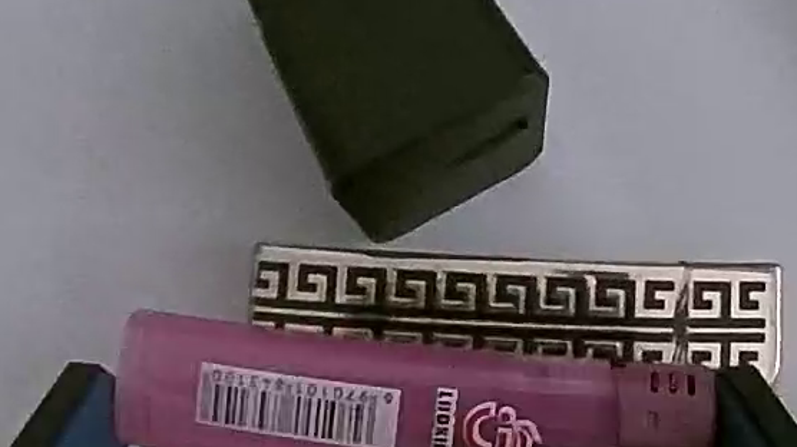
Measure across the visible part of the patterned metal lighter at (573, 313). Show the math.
True size: about 8.0 cm
Edges: (248, 301), (782, 322)
Apparent size = sqrt((782 - 248)^2 + (322 - 301)^2) = 534 px
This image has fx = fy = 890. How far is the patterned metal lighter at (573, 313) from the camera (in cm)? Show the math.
Depth = focal length * true size / apparent size = 890 * 8.0 / 534 = 13.3 cm
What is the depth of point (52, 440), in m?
0.092
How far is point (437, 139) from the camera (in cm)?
10.7
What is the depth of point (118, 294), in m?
0.148
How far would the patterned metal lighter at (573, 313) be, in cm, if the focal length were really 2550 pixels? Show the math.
Depth = focal length * true size / apparent size = 2550 * 8.0 / 534 = 38.2 cm
